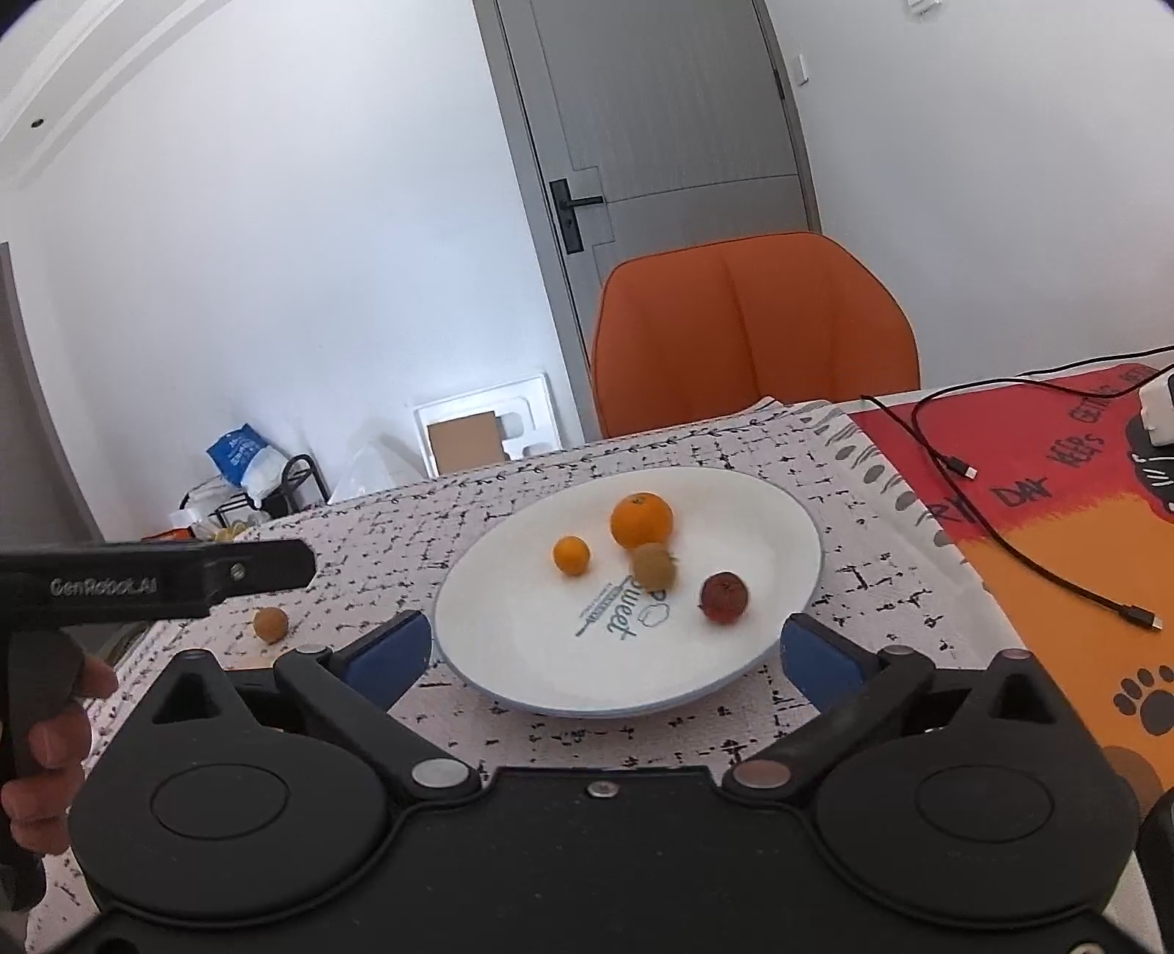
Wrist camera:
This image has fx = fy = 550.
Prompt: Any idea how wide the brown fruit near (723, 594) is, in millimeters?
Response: 25

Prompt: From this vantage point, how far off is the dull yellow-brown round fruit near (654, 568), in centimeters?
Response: 29

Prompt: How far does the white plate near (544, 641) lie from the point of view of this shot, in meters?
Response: 0.29

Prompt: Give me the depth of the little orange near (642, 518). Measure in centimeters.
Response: 33

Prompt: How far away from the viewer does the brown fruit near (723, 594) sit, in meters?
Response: 0.26

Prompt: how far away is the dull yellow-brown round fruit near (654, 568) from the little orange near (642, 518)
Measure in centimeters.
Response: 4

